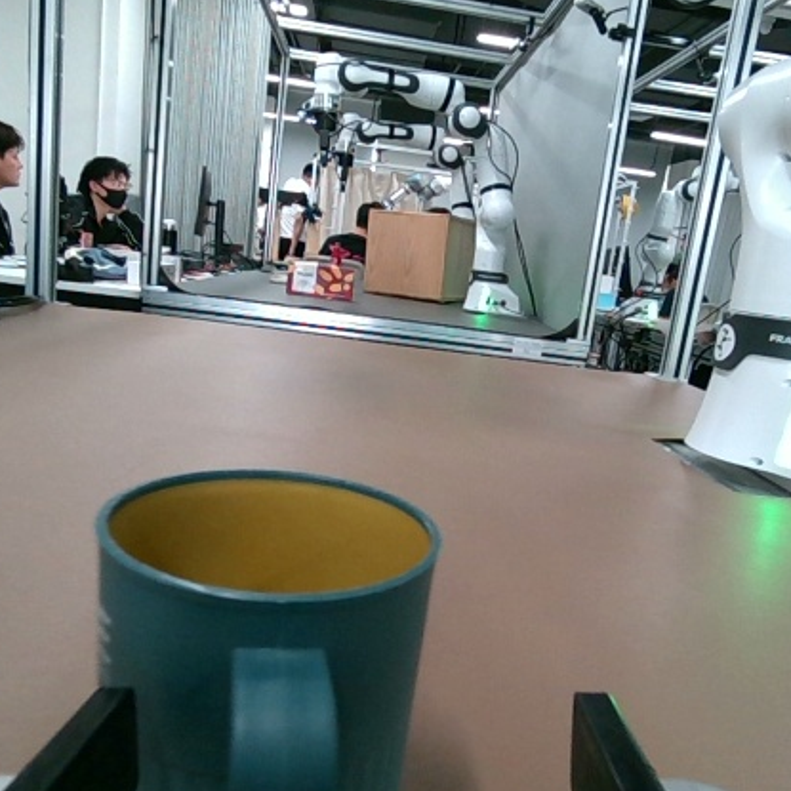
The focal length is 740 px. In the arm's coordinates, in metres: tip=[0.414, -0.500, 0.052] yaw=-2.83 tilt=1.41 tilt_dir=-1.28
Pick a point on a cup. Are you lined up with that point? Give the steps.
Cup: pixel (243, 780)
Going straight down, the gripper lands: below the picture
Error right in the picture ≈ -0.018 m
Error up in the picture ≈ -0.038 m, ignoring height (the point only appears above the landing spot because of the viewpoint)
Picture right, in the arm's axes = (cos(yaw), sin(yaw)) = (cos(-2.83), sin(-2.83)) = (-0.952, -0.307)
Picture up, in the arm's axes = (-sin(yaw), cos(yaw)) = (0.307, -0.952)
Move = error right × picture right + error up × picture up = -0.018 × (-0.952, -0.307) + (-0.038) × (0.307, -0.952) = (0.005, 0.042) m
New position = tip + move = (0.414, -0.500) + (0.005, 0.042) = (0.419, -0.458) m
Distance to move = √(0.005² + 0.042²) = 0.042 m
Lined up (within 0.02 m)? 0.042 ≥ 0.02, so no
